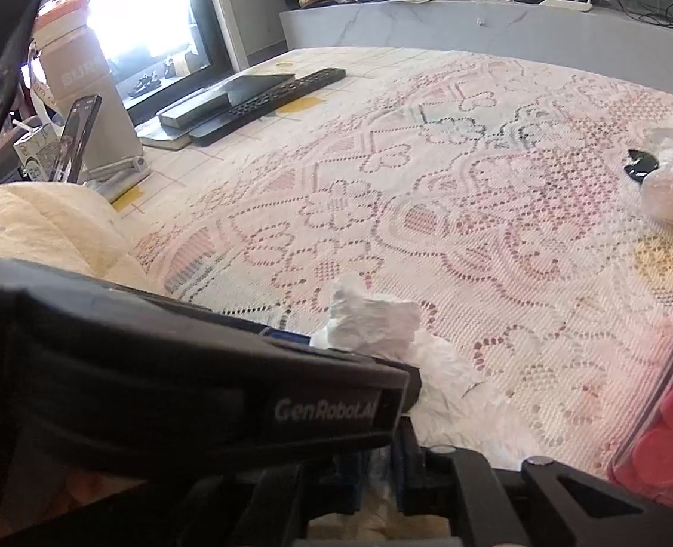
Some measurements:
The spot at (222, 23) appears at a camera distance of 2275 millimeters.
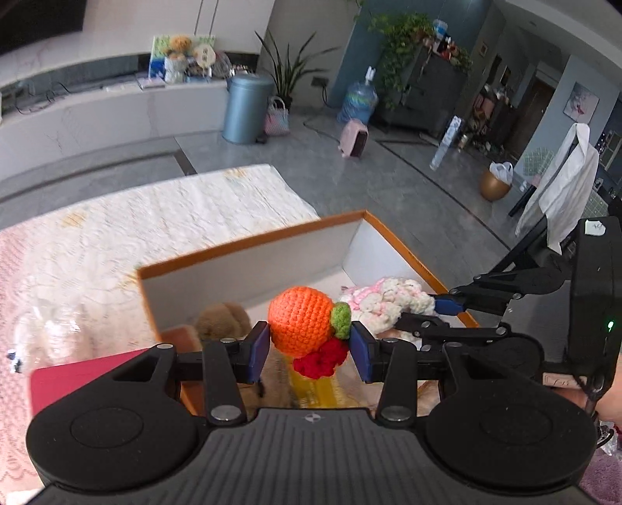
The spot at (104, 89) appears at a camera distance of 1051 millimeters.
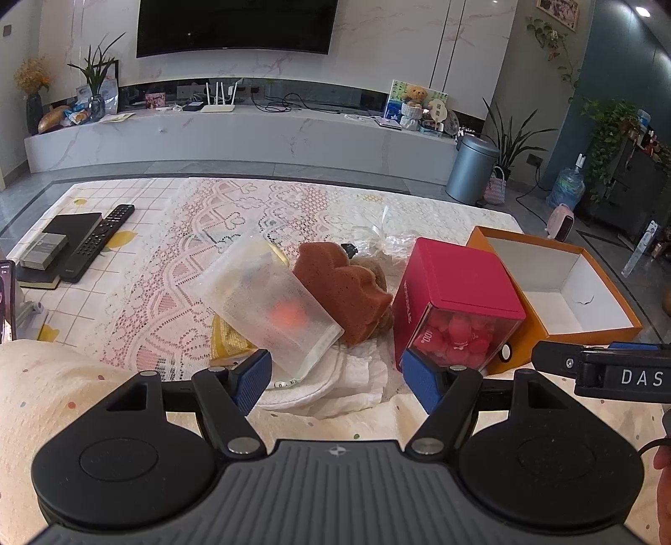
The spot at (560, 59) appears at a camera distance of 1410 millimeters.
